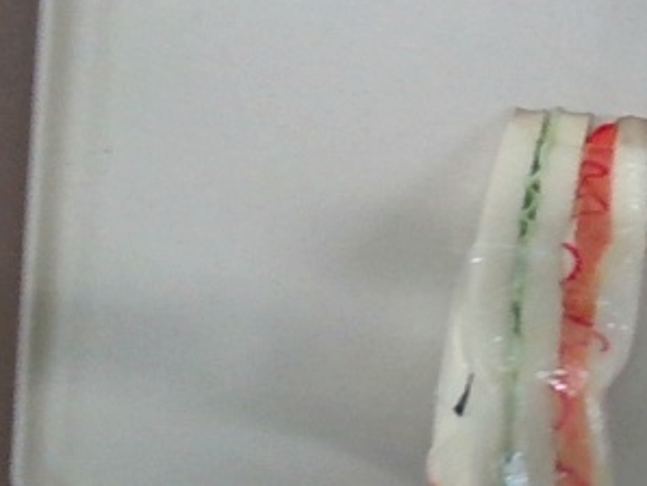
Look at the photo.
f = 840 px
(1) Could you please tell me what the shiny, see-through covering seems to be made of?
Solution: Clear plastic
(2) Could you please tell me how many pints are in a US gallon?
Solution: Eight pints
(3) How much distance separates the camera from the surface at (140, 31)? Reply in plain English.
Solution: About 30.8 cm.
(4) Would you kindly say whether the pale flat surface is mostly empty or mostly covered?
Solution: Mostly empty
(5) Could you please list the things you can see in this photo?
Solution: A sandwich-like item with white, green and red layers is on a pale surface with a raised-looking edge.
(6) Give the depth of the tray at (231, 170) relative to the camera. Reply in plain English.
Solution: It's 31.2 cm away.
